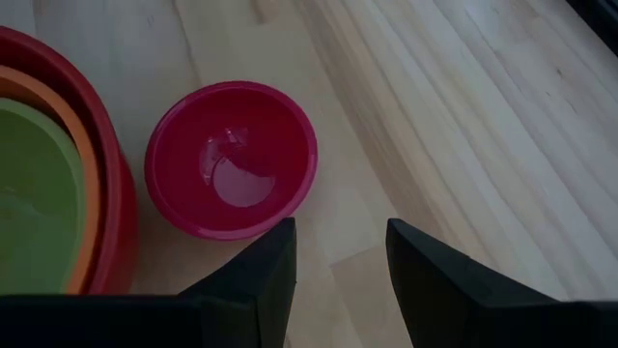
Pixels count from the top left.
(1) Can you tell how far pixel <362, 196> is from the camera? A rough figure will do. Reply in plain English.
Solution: The range from the camera to pixel <362, 196> is 257 millimetres.
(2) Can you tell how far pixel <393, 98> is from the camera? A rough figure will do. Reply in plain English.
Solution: The range from the camera to pixel <393, 98> is 287 millimetres.
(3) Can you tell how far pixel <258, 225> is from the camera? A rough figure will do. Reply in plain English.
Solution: The range from the camera to pixel <258, 225> is 199 millimetres.
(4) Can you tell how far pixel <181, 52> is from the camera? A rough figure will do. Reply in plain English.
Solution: The range from the camera to pixel <181, 52> is 306 millimetres.
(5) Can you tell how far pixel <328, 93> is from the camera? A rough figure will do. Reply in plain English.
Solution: The range from the camera to pixel <328, 93> is 290 millimetres.
